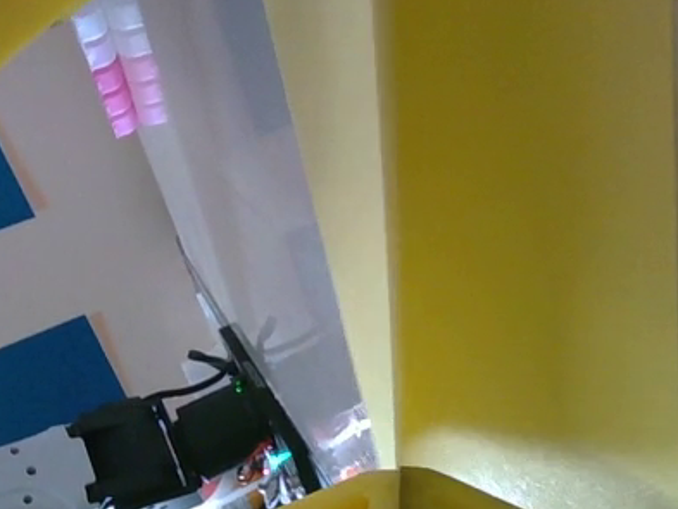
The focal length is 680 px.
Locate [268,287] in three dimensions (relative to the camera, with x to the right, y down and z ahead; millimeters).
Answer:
(-31, 15, 307)

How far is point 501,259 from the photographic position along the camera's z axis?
0.09 metres

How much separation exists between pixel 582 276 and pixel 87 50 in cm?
52.0

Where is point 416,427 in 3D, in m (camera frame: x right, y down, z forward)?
(0.014, 0.032, 0.124)

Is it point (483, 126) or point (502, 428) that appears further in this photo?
point (502, 428)

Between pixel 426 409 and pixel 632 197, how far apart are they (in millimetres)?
67

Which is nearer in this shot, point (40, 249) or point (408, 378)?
point (408, 378)

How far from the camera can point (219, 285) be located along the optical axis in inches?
20.33

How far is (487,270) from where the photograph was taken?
93mm

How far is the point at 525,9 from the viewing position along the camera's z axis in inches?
2.59

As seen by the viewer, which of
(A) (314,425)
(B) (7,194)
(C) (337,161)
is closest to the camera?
(C) (337,161)

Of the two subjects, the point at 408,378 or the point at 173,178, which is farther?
the point at 173,178

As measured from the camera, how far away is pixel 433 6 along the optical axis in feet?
0.26

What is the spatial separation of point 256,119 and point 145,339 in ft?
2.19

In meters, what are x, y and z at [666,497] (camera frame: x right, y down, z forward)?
(0.039, 0.029, 0.077)

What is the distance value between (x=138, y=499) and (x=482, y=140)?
1.488 feet

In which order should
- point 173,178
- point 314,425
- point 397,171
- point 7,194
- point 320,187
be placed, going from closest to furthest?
point 397,171 → point 320,187 → point 314,425 → point 173,178 → point 7,194

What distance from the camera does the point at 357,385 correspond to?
0.693ft

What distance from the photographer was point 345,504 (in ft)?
0.26

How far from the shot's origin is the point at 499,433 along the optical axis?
110 mm

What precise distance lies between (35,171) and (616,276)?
2.376 ft

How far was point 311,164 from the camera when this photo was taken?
6.40 inches

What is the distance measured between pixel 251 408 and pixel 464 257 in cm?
44.7
